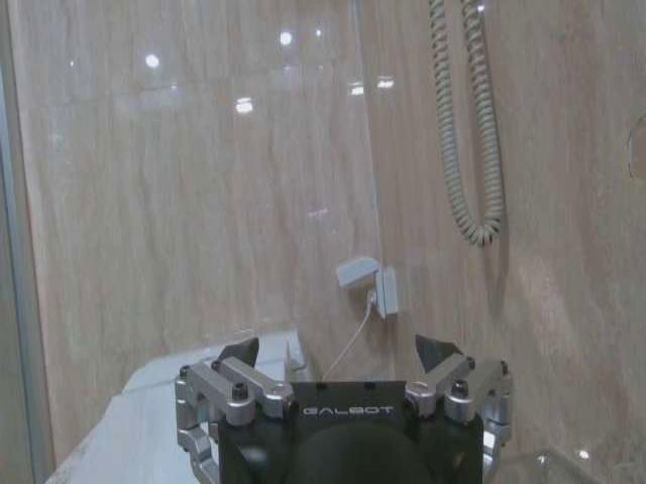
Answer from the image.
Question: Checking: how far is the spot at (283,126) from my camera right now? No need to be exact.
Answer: 102 centimeters.

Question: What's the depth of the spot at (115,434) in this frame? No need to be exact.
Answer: 54 centimeters.

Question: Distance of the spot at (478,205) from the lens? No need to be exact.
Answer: 44 centimeters.

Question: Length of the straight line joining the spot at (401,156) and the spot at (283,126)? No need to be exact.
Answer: 40 centimeters.

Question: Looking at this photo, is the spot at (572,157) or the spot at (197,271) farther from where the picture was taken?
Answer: The spot at (197,271).

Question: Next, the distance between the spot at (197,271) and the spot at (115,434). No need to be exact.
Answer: 49 centimeters.

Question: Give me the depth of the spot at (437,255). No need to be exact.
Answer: 61 centimeters.

